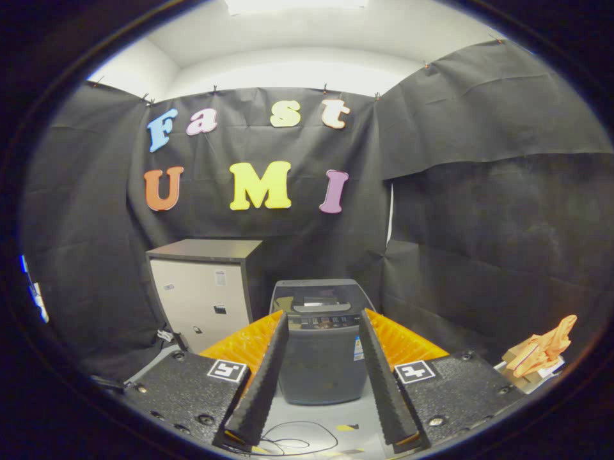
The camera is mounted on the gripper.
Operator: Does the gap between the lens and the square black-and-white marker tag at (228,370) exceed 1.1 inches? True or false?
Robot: true
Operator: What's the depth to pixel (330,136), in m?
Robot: 1.153 metres
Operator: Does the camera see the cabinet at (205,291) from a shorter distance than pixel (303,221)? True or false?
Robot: true
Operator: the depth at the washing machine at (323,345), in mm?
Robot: 576 millimetres
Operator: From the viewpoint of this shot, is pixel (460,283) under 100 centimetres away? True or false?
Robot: true
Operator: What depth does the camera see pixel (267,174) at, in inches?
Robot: 44.4 inches
